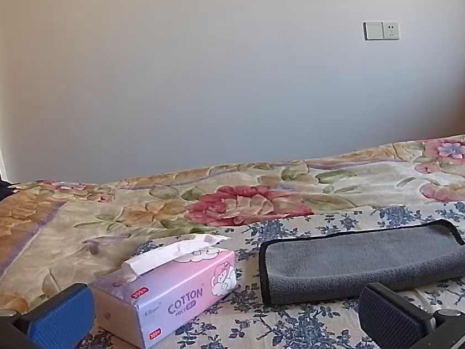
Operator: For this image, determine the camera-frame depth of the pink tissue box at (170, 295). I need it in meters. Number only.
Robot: 0.410
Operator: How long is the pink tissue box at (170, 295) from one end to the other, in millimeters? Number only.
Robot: 171
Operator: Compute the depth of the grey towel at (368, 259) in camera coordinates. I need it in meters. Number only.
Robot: 0.521
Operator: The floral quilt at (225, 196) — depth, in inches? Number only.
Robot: 37.7
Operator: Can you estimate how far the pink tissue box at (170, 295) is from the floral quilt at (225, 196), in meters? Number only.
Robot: 0.559
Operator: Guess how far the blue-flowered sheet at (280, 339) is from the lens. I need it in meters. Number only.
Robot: 0.392
